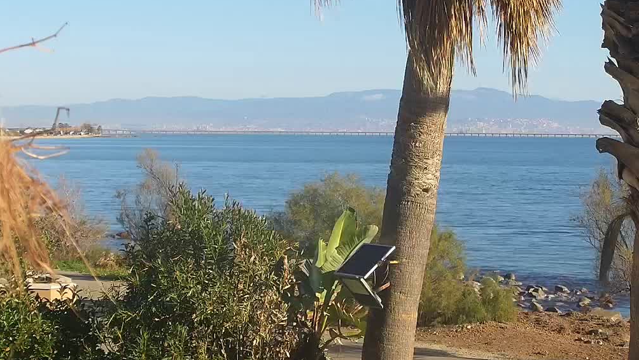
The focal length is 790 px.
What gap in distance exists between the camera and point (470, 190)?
71.9 meters

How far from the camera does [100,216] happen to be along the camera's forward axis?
1231 inches

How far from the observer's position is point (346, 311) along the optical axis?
8300mm

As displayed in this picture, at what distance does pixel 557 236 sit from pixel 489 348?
31.7 metres

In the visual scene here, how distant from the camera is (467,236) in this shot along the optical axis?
4327 centimetres

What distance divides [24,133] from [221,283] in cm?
447

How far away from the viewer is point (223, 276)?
21.5 ft

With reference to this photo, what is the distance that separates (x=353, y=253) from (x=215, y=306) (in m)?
1.28

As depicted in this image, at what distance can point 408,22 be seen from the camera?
547 centimetres

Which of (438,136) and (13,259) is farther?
(438,136)

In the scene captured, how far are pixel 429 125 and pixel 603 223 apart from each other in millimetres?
19047

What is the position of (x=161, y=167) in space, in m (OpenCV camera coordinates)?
(-6.25, -0.48, 31.53)

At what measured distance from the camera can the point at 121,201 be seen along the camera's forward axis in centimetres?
2981

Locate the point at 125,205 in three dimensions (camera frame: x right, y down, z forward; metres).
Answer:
(-7.12, 0.94, 29.26)

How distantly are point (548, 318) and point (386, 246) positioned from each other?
15.2 m

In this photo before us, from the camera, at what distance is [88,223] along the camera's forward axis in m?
26.0

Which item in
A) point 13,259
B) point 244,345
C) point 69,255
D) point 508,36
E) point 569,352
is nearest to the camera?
point 13,259

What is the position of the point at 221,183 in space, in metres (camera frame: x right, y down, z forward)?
(-8.47, 0.33, 68.81)

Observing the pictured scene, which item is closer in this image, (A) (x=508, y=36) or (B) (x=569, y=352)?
(A) (x=508, y=36)

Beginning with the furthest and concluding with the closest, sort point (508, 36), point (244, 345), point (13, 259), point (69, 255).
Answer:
point (69, 255), point (244, 345), point (508, 36), point (13, 259)

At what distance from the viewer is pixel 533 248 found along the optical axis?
40.1m

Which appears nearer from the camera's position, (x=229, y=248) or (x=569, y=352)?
(x=229, y=248)

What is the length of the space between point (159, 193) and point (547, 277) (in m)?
15.9
